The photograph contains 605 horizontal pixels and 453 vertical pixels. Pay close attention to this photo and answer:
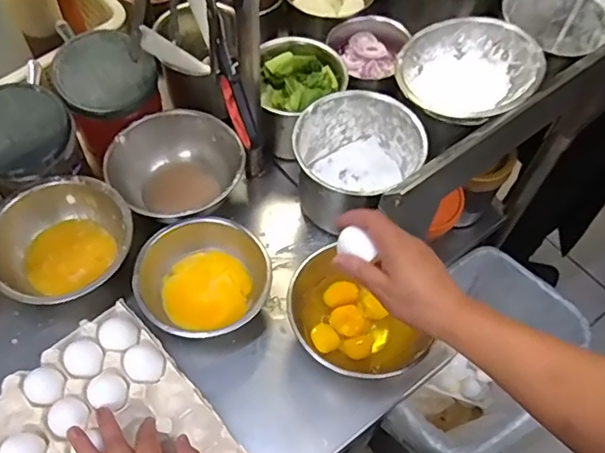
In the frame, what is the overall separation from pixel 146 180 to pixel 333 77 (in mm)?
286

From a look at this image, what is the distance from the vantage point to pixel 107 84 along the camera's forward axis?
2.443 feet

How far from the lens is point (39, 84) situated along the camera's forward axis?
2.427 ft

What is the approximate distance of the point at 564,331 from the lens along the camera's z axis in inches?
42.71

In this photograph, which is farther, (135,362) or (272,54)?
(272,54)

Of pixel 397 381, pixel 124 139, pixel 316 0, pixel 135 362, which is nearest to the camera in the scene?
pixel 135 362

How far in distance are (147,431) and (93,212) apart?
302 millimetres

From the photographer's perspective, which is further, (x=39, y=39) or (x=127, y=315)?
(x=39, y=39)

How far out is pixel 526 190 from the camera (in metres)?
1.118

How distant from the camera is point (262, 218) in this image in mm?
779

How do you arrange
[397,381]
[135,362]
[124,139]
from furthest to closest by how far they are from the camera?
[124,139] → [397,381] → [135,362]

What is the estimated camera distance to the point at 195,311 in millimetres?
656

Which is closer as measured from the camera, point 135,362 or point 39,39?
point 135,362

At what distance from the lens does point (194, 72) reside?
0.786 meters

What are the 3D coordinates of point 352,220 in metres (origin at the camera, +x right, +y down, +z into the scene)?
(0.048, -0.002, 0.556)

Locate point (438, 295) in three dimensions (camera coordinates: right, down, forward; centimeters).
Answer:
(12.6, 6.7, 51.7)

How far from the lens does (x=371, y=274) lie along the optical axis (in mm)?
530

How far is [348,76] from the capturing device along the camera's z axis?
30.89 inches

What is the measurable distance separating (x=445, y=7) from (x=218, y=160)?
41.4cm

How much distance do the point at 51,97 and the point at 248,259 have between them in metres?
0.319

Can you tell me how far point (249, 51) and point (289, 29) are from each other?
289mm

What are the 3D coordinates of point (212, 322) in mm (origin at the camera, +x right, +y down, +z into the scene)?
(-107, 116, 648)

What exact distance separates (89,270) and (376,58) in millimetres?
484
